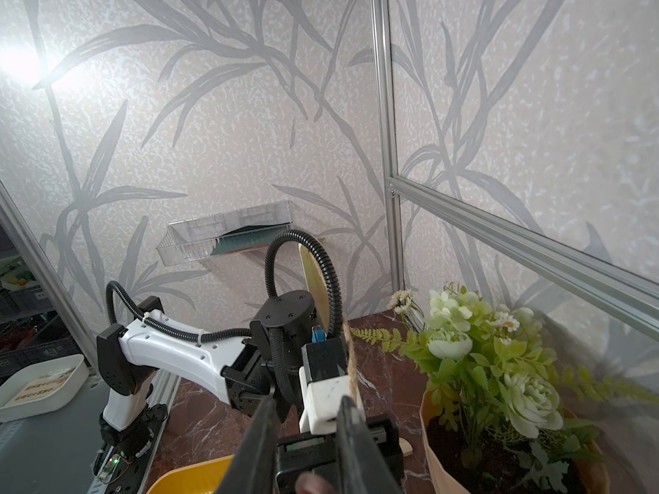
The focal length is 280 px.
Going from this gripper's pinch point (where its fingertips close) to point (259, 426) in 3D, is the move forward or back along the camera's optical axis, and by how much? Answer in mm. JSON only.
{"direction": "back", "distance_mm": 18}

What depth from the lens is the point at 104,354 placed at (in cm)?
35.9

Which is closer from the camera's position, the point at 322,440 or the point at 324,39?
the point at 322,440

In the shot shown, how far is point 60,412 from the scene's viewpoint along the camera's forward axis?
2.402 ft

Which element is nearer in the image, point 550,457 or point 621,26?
point 621,26

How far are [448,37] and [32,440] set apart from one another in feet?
4.258

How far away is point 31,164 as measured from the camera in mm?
635

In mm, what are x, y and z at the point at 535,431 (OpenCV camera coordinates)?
(220, 185, 320)

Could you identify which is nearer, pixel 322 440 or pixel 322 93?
pixel 322 440

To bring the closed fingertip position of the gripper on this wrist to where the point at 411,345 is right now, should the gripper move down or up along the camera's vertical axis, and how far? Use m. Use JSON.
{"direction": "down", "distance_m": 0.078}

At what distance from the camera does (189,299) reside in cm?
85.3

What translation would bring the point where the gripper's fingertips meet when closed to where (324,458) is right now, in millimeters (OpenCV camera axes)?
(4, 92, 106)

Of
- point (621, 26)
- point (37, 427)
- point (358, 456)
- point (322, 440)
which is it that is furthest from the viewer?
point (37, 427)

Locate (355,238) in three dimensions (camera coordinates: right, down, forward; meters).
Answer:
(0.077, -0.025, 0.887)

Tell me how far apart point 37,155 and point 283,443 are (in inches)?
34.94

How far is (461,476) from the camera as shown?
422 millimetres

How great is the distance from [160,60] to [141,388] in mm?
666

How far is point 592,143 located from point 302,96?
1.912ft

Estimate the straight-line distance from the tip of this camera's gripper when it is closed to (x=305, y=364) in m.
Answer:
0.087

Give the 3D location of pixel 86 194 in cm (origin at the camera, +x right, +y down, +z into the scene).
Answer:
(-65.1, -13.0, 68.5)

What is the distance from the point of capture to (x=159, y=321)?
0.369 metres

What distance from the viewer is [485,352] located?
1.204 feet

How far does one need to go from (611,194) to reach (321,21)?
645 millimetres

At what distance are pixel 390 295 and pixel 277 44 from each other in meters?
0.770

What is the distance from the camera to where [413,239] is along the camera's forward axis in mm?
800

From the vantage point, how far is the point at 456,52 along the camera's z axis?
0.484 meters

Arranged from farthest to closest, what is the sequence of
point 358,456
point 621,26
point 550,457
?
point 550,457 > point 621,26 > point 358,456
